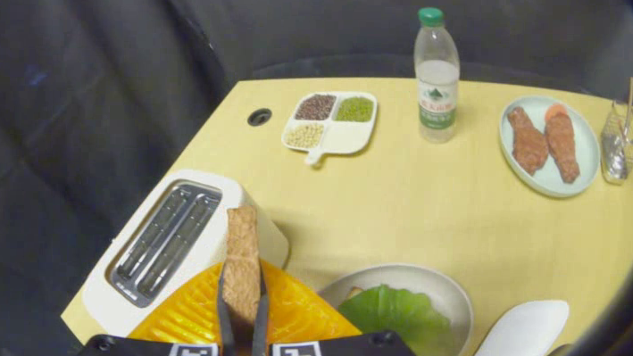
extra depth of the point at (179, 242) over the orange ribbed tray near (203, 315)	0.136 metres.
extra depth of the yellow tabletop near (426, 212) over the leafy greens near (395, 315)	0.098 metres.
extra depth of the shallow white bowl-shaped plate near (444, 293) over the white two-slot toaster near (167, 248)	0.058 metres.
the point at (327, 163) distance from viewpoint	0.465 metres.
